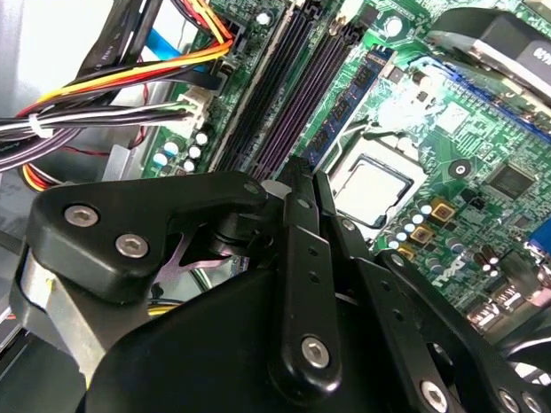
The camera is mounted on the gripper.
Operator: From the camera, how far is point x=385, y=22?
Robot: about 15.9 cm
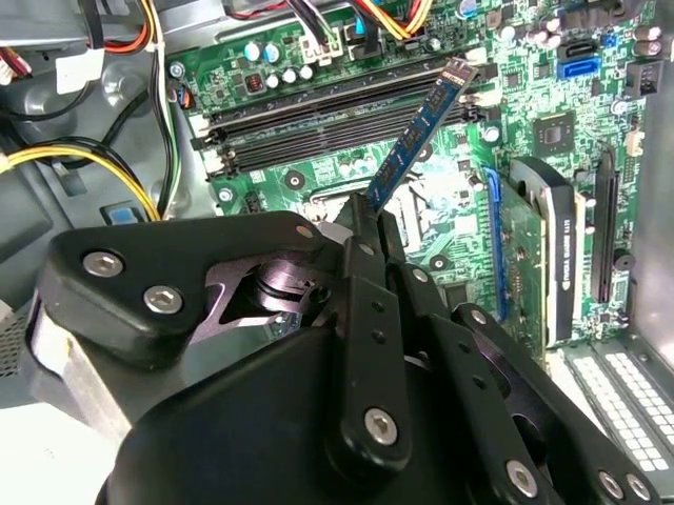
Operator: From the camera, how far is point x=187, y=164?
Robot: about 25.6 cm
